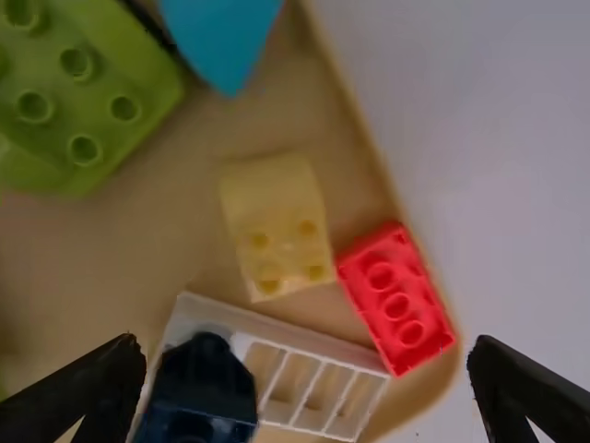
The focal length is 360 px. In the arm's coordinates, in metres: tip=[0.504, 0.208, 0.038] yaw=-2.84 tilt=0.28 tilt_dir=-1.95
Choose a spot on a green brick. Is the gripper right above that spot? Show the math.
Green brick: pixel (78, 102)
Spot straight below the gripper: (284, 291)
Offset right in the image ≈ -0.059 m
Offset up in the image ≈ 0.066 m
Image right, in the arm's axes = (cos(yaw), sin(yaw)) = (cos(-2.84), sin(-2.84)) = (-0.955, -0.297)
Image up, in the arm's axes = (-sin(yaw), cos(yaw)) = (0.297, -0.955)
Move = offset right * image right + offset up * image up = -0.059 * (-0.955, -0.297) + 0.066 * (0.297, -0.955) = (0.076, -0.046) m
New position = tip + move = (0.504, 0.208) + (0.076, -0.046) = (0.580, 0.162) m
Distance to move = sqrt(0.076^2 + (-0.046)^2) = 0.089 m
Lined up (within 0.02 m)? 0.089 >= 0.02, so no
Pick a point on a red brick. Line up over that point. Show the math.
Red brick: pixel (396, 298)
Spot straight below the gripper: (284, 291)
Offset right in the image ≈ 0.051 m
Offset up in the image ≈ -0.013 m
Image right, in the arm's axes = (cos(yaw), sin(yaw)) = (cos(-2.84), sin(-2.84)) = (-0.955, -0.297)
Image up, in the arm's axes = (-sin(yaw), cos(yaw)) = (0.297, -0.955)
Move = offset right * image right + offset up * image up = 0.051 * (-0.955, -0.297) + (-0.013) * (0.297, -0.955) = (-0.053, -0.003) m
New position = tip + move = (0.504, 0.208) + (-0.053, -0.003) = (0.451, 0.205) m
Distance to move = sqrt((-0.053)^2 + (-0.003)^2) = 0.053 m
Already lined up (within 0.02 m)? 0.053 >= 0.02, so no
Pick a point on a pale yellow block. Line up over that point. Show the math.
Pale yellow block: pixel (277, 227)
Spot straight below the gripper: (284, 291)
Offset right in the image ≈ -0.002 m
Offset up in the image ≈ 0.024 m
Image right, in the arm's axes = (cos(yaw), sin(yaw)) = (cos(-2.84), sin(-2.84)) = (-0.955, -0.297)
Image up, in the arm's axes = (-sin(yaw), cos(yaw)) = (0.297, -0.955)
Move = offset right * image right + offset up * image up = -0.002 * (-0.955, -0.297) + 0.024 * (0.297, -0.955) = (0.009, -0.022) m
New position = tip + move = (0.504, 0.208) + (0.009, -0.022) = (0.513, 0.186) m
Distance to move = sqrt(0.009^2 + (-0.022)^2) = 0.024 m
Already lined up (within 0.02 m)? 0.024 >= 0.02, so no
